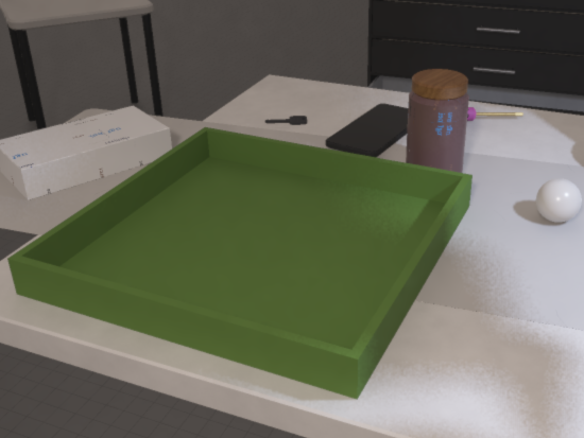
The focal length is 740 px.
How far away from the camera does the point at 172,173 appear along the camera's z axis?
0.810 m

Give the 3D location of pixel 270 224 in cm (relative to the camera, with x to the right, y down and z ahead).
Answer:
(-2.1, 0.5, 73.2)

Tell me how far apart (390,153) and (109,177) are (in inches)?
12.69

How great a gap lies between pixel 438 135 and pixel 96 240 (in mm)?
356

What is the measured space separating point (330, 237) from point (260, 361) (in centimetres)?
19.1

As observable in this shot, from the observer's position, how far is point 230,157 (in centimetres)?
85.8

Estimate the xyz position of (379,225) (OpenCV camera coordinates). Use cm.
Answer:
(8.6, 0.6, 72.3)

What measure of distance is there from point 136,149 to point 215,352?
35.6 cm

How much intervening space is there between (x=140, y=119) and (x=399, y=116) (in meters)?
0.324

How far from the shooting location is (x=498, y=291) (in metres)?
0.627

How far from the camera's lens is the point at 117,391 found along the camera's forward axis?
1.505 meters

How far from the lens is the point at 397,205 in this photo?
75.7cm

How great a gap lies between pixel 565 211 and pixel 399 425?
0.311 m

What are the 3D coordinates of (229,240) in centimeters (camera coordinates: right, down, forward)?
(-5.9, 2.0, 70.8)

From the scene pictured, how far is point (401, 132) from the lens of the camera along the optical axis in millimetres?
907

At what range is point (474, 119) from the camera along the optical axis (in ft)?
3.100

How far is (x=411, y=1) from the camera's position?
87.78 inches

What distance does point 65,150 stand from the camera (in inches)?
32.22
